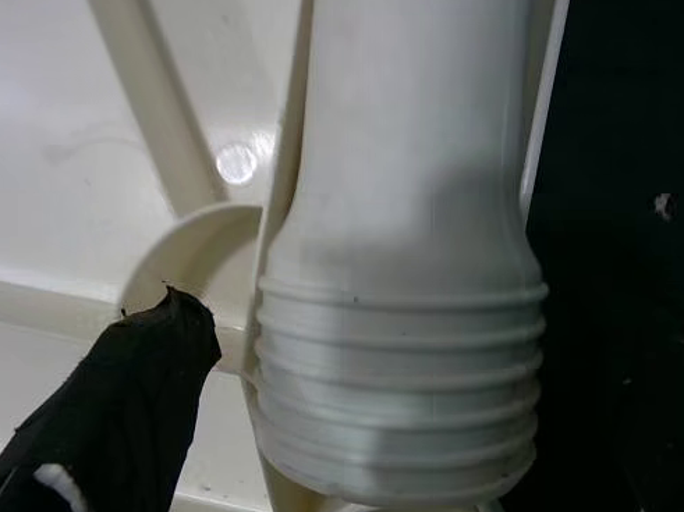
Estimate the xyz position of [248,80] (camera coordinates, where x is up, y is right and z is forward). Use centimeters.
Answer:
(5.3, -2.8, 17.0)

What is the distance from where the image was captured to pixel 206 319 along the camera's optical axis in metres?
0.10

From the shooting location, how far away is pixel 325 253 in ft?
0.30

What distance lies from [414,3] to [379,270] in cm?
4.3

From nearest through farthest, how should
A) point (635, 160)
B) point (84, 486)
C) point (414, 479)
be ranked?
point (84, 486), point (414, 479), point (635, 160)

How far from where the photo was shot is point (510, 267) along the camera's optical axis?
8.8 cm

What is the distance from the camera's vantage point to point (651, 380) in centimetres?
7.5

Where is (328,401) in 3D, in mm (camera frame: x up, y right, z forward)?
(-23, -2, 89)

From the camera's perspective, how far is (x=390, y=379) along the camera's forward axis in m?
0.09

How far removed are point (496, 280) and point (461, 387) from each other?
17 millimetres

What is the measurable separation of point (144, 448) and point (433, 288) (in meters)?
0.05

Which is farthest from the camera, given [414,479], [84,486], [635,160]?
[635,160]

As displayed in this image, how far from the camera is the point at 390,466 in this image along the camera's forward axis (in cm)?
8.5

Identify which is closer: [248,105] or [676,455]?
[676,455]

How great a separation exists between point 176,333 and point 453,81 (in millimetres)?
59

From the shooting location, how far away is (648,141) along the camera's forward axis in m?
0.16

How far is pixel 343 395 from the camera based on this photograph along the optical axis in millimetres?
88

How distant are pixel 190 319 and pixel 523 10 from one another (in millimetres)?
77

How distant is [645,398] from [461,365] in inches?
1.00

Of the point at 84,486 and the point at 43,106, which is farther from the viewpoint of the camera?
the point at 43,106

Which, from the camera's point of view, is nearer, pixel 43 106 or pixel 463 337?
pixel 463 337

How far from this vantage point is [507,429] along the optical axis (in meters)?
0.09

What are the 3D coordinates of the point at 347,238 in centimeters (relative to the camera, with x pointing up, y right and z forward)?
(0.3, 0.1, 9.1)
